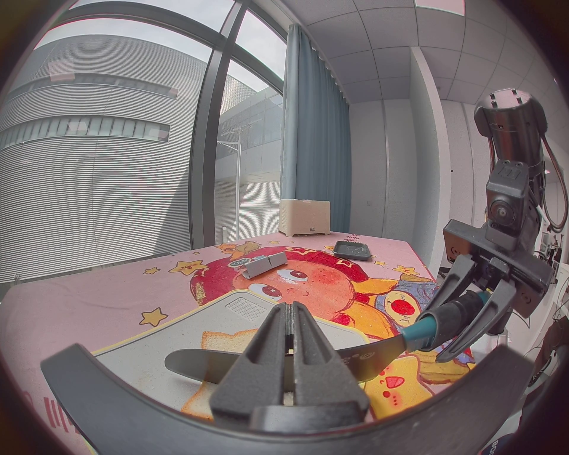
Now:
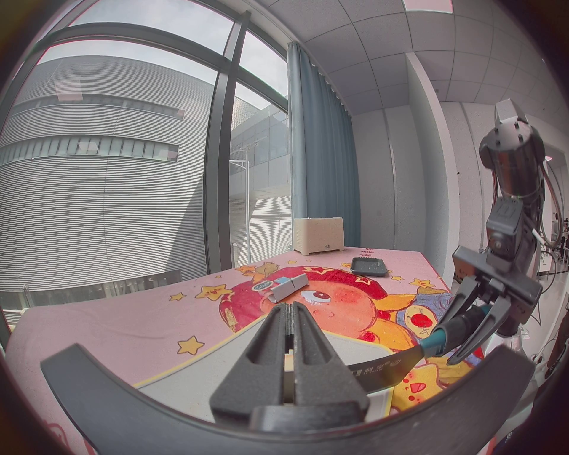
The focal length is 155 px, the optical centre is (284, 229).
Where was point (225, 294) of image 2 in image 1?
[199, 269]
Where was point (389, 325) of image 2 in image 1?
[366, 309]
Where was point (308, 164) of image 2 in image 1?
[299, 147]
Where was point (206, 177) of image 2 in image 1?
[192, 157]
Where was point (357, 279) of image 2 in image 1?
[339, 261]
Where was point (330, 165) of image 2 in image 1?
[323, 151]
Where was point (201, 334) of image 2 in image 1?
[166, 307]
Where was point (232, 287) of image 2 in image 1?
[207, 263]
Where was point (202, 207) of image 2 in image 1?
[188, 188]
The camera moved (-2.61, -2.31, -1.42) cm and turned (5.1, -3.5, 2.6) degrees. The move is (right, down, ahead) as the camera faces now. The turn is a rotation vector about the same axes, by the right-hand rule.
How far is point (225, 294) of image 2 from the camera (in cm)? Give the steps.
Same point in image 1: (199, 269)
Lens distortion: too large to triangulate
Estimated depth ≈ 31.0 cm
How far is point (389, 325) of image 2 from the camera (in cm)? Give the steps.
Same point in image 1: (366, 309)
Lens distortion: too large to triangulate
Estimated depth ≈ 18.6 cm
